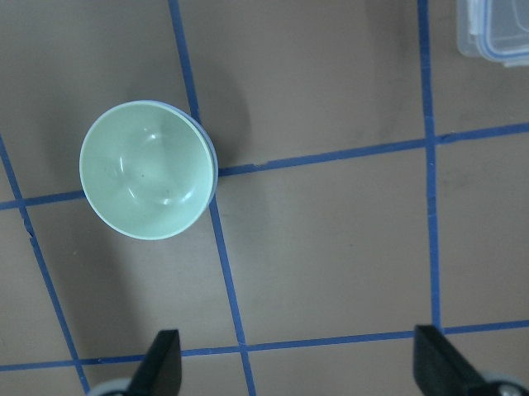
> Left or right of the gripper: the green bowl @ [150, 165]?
left
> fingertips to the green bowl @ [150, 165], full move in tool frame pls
0.145 m left, 0.064 m up and 0.284 m forward
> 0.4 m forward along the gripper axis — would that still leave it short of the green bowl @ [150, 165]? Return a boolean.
false
